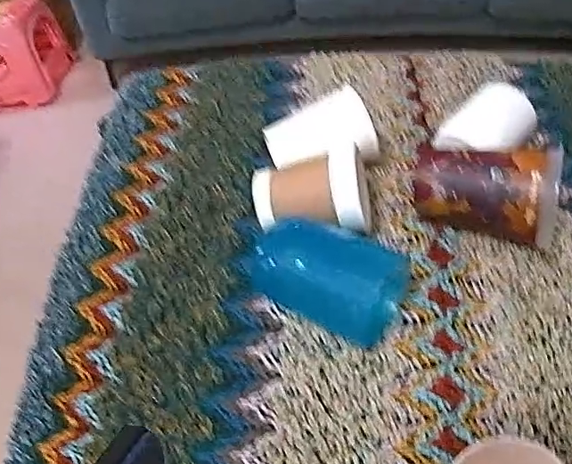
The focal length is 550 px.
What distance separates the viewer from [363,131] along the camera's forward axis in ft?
1.471

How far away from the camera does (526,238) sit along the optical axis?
1.283 ft

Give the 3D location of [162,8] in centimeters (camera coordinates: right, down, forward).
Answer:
(-38.6, -67.2, 153.2)

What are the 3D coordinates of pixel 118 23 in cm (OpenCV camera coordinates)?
(-53.4, -64.6, 156.4)

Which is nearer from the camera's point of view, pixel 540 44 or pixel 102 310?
pixel 102 310

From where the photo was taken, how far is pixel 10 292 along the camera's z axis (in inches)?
52.36

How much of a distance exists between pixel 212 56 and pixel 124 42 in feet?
0.966

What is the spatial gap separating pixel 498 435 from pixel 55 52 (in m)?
2.015

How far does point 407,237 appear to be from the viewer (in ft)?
1.458

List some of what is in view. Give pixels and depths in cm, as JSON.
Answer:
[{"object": "dark patterned cup", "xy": [489, 194], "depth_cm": 38.9}, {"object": "pink stool", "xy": [20, 50], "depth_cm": 170.0}, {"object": "brown sleeved paper cup", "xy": [310, 194], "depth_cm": 41.1}, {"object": "blue plastic cup", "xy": [322, 279], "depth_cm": 36.0}]

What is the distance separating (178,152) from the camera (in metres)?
0.543

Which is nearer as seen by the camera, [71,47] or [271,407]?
[271,407]

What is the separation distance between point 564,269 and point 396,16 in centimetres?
130.0

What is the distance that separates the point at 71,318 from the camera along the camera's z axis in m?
0.428

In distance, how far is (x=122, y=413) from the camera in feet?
1.211

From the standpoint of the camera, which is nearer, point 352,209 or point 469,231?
point 352,209

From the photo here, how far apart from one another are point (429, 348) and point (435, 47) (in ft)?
4.855

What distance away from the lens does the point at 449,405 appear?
1.133ft
